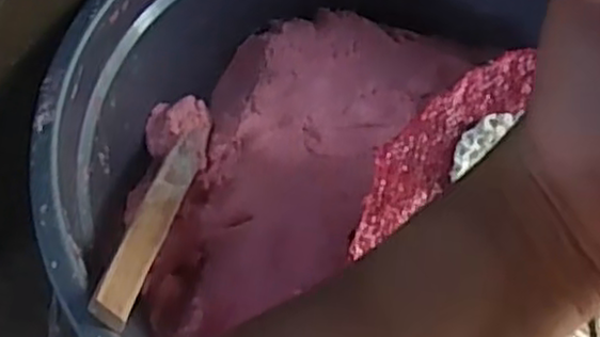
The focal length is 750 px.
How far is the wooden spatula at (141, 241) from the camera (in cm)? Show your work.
Edge pixels: (201, 126), (105, 326)
Physical span ~ 14.2 cm
Span in the image = sqrt((201 - 105)**2 + (326 - 126)**2) = 222 px
Distance from the camera = focal length * physical span / span in the image = 750 * 14.2 / 222 = 48.0 cm
